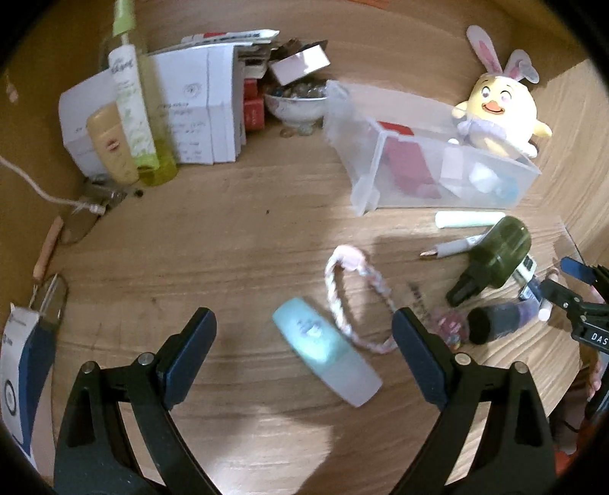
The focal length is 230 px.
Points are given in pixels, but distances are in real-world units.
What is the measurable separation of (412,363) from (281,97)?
0.964ft

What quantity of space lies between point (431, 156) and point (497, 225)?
0.085m

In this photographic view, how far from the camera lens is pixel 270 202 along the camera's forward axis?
0.657 feet

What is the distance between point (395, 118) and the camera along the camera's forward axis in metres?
0.273

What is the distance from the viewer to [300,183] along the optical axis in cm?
21.9

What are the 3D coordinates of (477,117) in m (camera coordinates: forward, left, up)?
(0.268, -0.292, 0.218)

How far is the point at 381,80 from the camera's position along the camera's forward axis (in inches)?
12.49

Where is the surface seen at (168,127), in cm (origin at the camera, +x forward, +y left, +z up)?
(19.6, 14.5, 12.7)

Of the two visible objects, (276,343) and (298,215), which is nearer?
(276,343)

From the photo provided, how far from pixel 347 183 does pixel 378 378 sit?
0.178 meters

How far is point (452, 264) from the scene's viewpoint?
0.544 ft

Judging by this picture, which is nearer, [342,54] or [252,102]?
[252,102]

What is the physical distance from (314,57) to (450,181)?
0.226 meters

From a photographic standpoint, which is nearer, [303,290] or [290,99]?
[303,290]

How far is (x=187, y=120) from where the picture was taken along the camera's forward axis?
0.633 feet

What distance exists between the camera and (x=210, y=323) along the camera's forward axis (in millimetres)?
100

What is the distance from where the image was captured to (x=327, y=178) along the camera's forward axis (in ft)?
0.741

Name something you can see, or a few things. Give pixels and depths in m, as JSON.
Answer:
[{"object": "teal tube", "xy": [324, 350], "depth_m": 0.111}]
